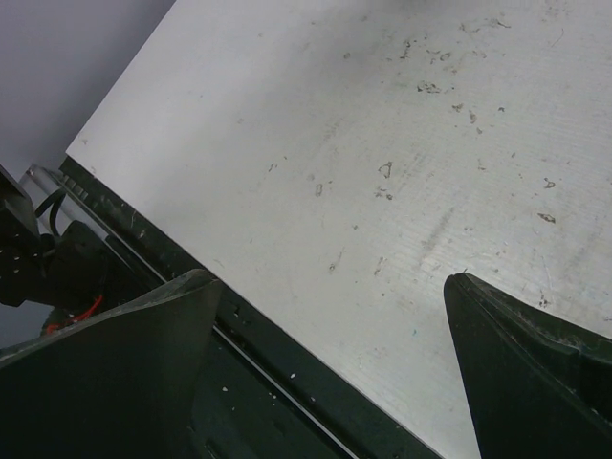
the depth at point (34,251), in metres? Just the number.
0.357
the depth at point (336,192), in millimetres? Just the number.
340
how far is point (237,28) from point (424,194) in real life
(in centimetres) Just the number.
35.0
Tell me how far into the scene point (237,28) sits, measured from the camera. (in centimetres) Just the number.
51.1
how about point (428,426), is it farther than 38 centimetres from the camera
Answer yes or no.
No
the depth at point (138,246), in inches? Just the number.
17.8
